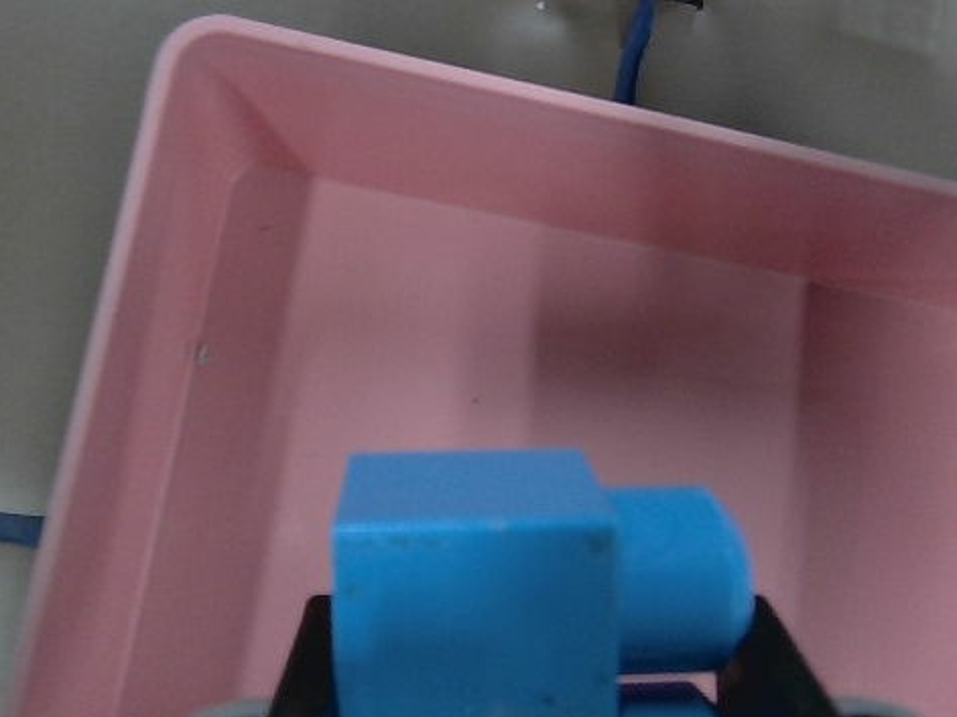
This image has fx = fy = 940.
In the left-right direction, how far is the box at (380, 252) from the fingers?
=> Should be 4.5 cm left.
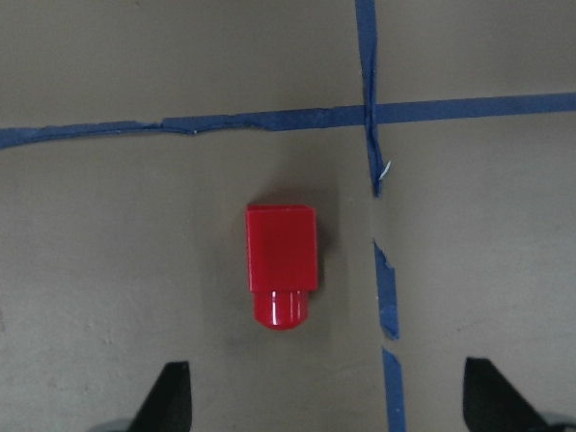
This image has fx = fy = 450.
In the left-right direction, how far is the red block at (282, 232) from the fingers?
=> Should be 1.6 cm left.
